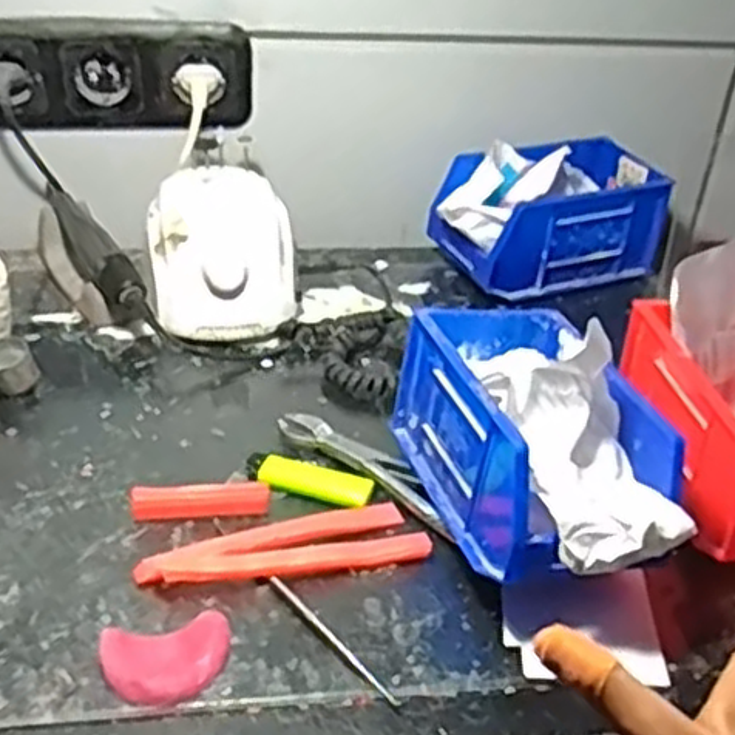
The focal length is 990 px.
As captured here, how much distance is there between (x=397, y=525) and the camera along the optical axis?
0.564m

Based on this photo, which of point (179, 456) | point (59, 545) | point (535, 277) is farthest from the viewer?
point (535, 277)

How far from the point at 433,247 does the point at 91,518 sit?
0.416 m

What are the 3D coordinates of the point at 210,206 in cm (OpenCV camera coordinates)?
(-11.3, -11.6, 72.8)

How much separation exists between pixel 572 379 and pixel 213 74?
41.6 cm

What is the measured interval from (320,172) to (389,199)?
67 millimetres

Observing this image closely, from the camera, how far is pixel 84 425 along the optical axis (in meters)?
0.634

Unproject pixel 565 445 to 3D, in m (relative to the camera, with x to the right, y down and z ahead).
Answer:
(0.103, 0.041, 0.512)

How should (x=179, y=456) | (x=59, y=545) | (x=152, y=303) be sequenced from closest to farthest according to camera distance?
(x=59, y=545) < (x=179, y=456) < (x=152, y=303)

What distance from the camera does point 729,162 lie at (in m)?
0.956

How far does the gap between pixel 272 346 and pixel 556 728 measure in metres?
0.353

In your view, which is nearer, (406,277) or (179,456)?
(179,456)

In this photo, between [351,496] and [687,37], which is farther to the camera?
[687,37]

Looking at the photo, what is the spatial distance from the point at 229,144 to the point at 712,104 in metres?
0.410

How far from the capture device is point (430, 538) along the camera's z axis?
0.557 meters

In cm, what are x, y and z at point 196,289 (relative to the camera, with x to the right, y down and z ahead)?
(-11.9, -5.4, 69.8)

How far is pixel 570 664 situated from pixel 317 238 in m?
0.654

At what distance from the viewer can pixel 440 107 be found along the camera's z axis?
826 millimetres

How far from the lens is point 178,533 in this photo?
0.562 metres

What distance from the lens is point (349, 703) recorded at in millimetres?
476

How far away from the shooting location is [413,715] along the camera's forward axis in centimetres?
47.1

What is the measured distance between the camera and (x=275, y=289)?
709 mm
